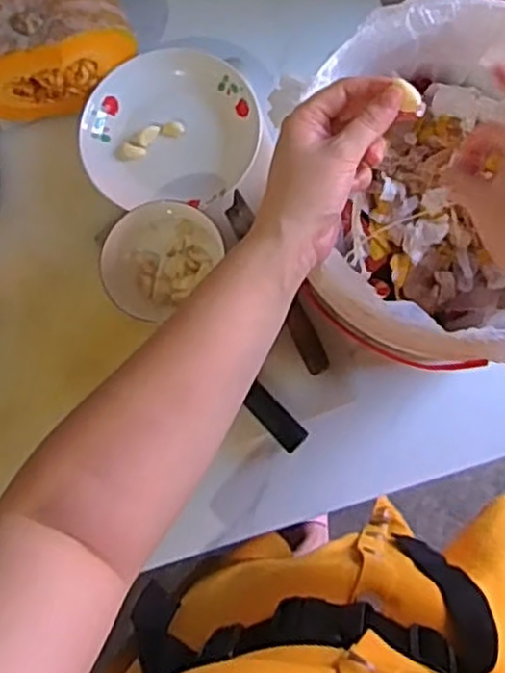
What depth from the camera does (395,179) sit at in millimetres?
565

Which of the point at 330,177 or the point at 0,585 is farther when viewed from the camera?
the point at 330,177

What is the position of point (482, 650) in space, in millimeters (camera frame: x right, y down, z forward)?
(143, 190, 462)

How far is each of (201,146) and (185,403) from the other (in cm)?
42.7

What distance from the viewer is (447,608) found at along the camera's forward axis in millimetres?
485

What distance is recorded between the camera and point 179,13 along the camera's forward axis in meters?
0.810

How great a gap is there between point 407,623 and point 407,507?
0.947 m

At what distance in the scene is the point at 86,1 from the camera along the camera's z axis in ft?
2.319

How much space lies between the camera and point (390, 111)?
0.427 meters

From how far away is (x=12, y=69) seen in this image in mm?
712

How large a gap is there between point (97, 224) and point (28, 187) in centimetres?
8.6

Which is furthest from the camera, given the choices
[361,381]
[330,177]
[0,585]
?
[361,381]

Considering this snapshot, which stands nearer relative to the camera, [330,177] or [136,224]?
[330,177]

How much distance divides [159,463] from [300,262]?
0.139 meters

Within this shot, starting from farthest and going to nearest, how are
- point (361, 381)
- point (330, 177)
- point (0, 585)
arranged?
point (361, 381) → point (330, 177) → point (0, 585)

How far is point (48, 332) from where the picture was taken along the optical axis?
0.766 metres

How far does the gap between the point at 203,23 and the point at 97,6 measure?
14.4 centimetres

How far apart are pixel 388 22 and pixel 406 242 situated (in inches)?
6.65

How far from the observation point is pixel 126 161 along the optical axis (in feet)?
2.513

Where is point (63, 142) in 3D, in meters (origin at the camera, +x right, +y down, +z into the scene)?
(-0.195, -0.206, 0.766)

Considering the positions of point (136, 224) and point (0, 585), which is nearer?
point (0, 585)

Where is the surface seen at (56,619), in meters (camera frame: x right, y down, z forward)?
(-0.088, 0.127, 0.369)

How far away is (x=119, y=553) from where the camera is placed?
1.380ft
